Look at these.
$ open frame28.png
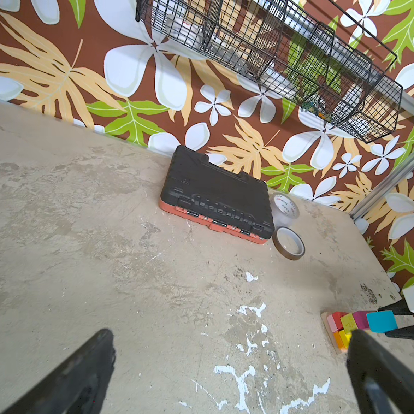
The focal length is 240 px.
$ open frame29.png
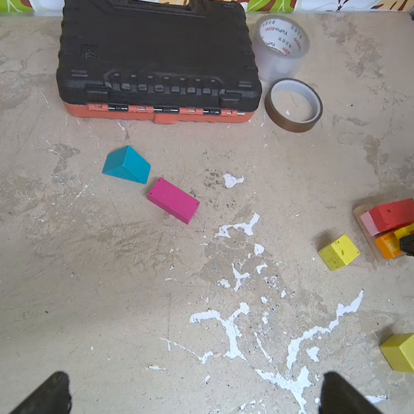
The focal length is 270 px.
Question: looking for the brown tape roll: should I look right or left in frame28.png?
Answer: right

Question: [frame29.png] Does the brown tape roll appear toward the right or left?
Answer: right

